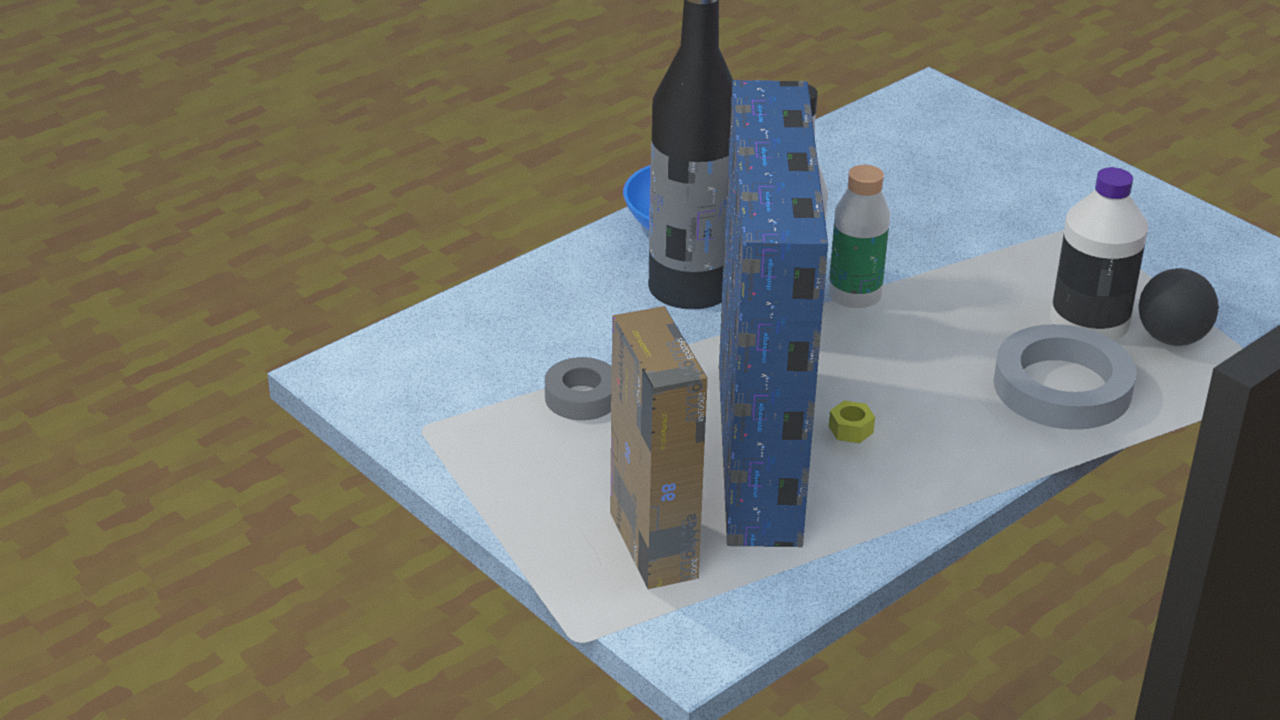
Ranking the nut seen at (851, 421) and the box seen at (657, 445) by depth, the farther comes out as the nut.
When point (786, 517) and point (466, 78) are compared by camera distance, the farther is point (466, 78).
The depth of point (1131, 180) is 173 cm.
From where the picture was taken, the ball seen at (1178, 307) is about 175 cm away.
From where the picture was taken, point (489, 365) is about 175 cm away.
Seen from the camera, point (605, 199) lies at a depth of 354 cm.
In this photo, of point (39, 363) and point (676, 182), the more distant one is point (39, 363).
